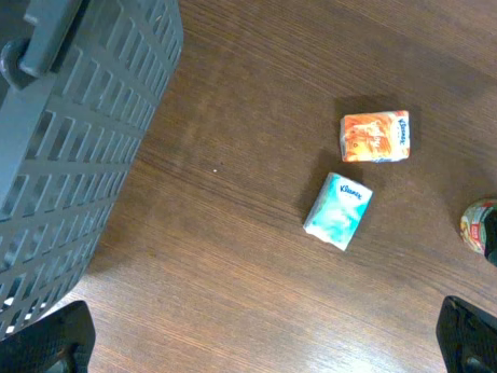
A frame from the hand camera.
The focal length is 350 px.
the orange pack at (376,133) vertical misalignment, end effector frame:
down: 0.039 meters
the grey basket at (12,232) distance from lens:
0.201 meters
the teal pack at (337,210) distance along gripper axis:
0.274 meters
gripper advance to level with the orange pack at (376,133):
0.316 meters
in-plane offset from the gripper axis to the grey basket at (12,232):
left: 0.148 meters, then down: 0.036 meters
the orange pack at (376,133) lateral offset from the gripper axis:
right: 0.122 meters
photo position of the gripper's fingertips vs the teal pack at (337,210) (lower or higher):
lower
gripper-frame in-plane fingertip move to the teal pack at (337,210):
right: 0.078 meters, then down: 0.116 meters
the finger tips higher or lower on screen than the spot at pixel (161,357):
higher
